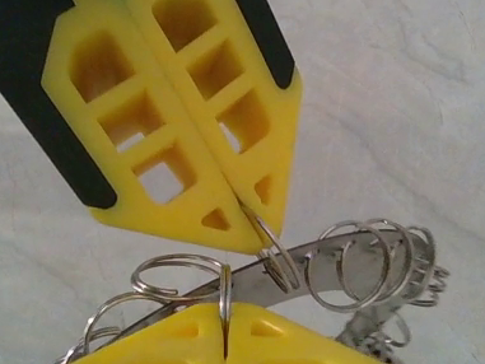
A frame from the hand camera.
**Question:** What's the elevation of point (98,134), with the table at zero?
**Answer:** About 22.4 cm.

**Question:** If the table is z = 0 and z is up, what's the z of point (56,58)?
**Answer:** About 23.6 cm.

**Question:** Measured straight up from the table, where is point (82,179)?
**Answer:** About 21.9 cm.

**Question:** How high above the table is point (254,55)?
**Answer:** About 22.7 cm.

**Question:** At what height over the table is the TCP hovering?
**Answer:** About 19.7 cm.

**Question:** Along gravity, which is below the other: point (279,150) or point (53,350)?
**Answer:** Point (53,350).

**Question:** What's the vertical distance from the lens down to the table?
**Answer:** About 29.1 cm.

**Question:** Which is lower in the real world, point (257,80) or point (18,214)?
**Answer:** Point (18,214).

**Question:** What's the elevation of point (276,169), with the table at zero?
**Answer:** About 20.7 cm.

